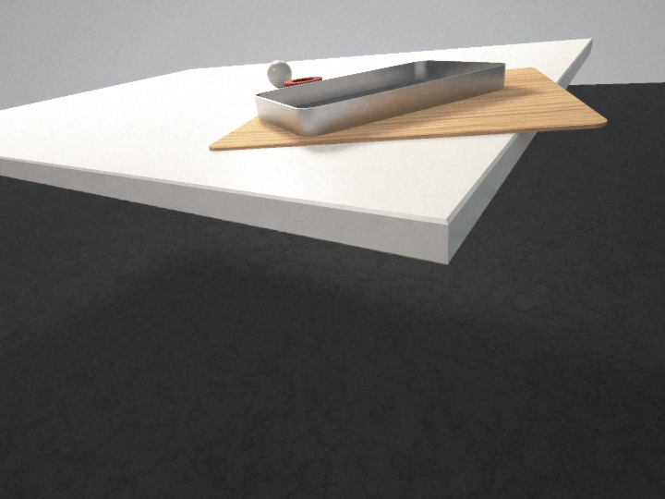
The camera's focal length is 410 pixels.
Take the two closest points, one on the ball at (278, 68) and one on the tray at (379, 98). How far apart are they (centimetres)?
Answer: 18.4
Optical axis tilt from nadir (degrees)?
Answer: 61
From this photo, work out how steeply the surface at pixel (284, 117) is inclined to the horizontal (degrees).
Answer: 90
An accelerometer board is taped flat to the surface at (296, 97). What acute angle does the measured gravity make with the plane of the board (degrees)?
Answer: 0
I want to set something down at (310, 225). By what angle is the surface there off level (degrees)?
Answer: 90
